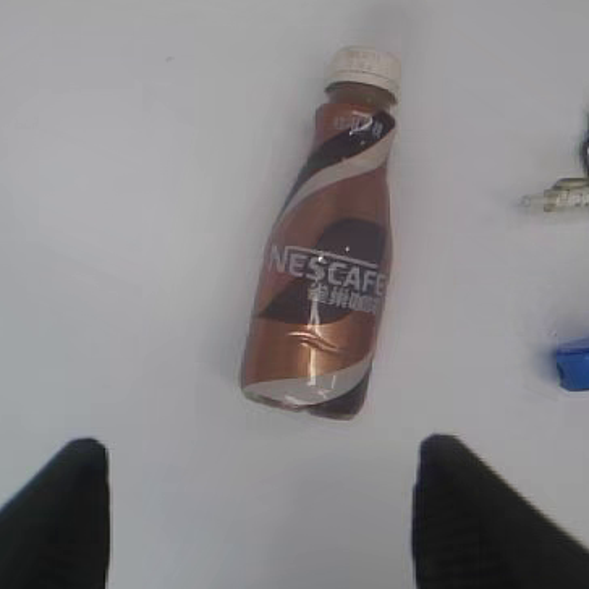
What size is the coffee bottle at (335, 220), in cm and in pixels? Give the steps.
Real size ≈ 16.2 cm
Edges: (296, 410), (372, 50)
Size in the image = √((372 - 296)² + (410 - 50)²) = 368 px
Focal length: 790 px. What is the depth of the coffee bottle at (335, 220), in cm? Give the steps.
Depth = focal length × real size / size in the image = 790 × 16.2 / 368 = 34.8 cm
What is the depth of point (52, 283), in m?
0.390
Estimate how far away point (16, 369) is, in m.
0.389
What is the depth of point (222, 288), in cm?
39.1
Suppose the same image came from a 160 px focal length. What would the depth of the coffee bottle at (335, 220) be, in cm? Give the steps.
Depth = focal length × real size / size in the image = 160 × 16.2 / 368 = 7.0 cm
